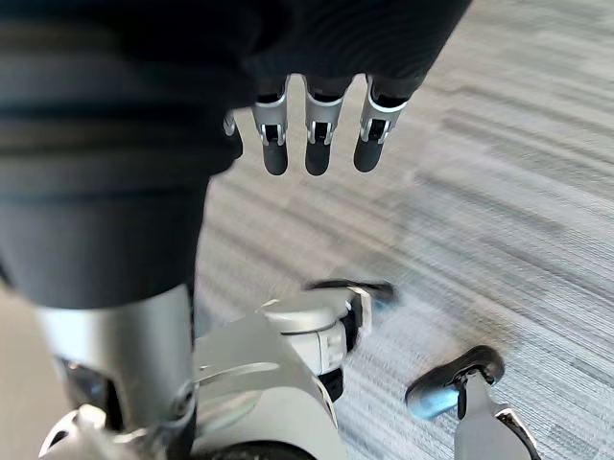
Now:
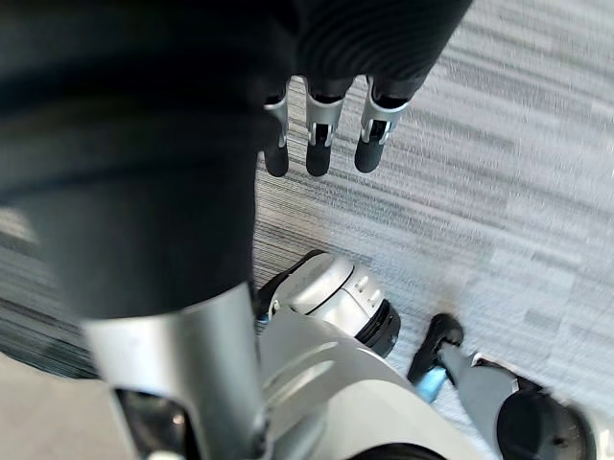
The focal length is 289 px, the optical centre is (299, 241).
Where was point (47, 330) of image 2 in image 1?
hidden
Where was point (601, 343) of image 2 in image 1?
out of view
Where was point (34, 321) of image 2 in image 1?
hidden
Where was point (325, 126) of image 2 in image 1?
on the gripper
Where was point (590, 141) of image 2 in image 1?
out of view
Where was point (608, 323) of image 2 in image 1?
out of view
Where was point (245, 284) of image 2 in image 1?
on the gripper
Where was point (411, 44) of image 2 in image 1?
on the gripper
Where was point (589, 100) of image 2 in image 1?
out of view
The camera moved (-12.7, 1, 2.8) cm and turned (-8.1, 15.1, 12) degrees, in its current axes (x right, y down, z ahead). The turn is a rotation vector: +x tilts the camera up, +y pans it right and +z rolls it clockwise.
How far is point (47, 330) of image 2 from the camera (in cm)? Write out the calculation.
Match in image 1: hidden, so can't triangulate
Depth: about 58.5 cm
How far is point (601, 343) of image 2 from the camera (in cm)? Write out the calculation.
Match in image 1: out of view, so can't triangulate
Depth: about 57.1 cm
